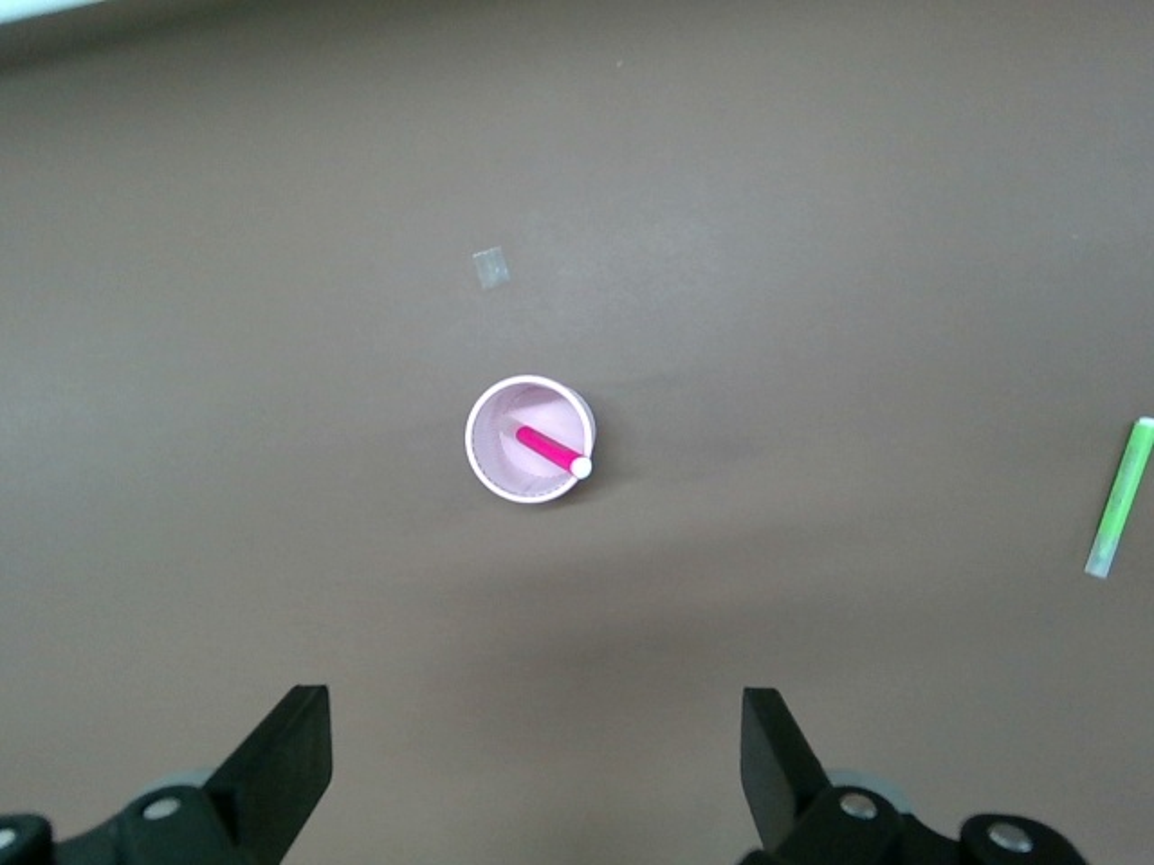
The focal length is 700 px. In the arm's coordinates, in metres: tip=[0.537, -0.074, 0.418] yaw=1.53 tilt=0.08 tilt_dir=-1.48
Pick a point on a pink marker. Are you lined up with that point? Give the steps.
Pink marker: pixel (534, 440)
Spot straight below the gripper: (611, 463)
Gap right in the image: about -0.055 m
Gap up in the image: about 0.027 m
Image right, in the arm's axes = (cos(yaw), sin(yaw)) = (cos(1.53), sin(1.53)) = (0.041, 0.999)
Image up, in the arm's axes = (-sin(yaw), cos(yaw)) = (-0.999, 0.041)
Move = gap right * image right + gap up * image up = -0.055 * (0.041, 0.999) + 0.027 * (-0.999, 0.041) = (-0.029, -0.054) m
New position = tip + move = (0.537, -0.074) + (-0.029, -0.054) = (0.508, -0.128) m
Distance to move = sqrt((-0.029)^2 + (-0.054)^2) = 0.061 m
Lined up (within 0.02 m)? 0.061 >= 0.02, so no
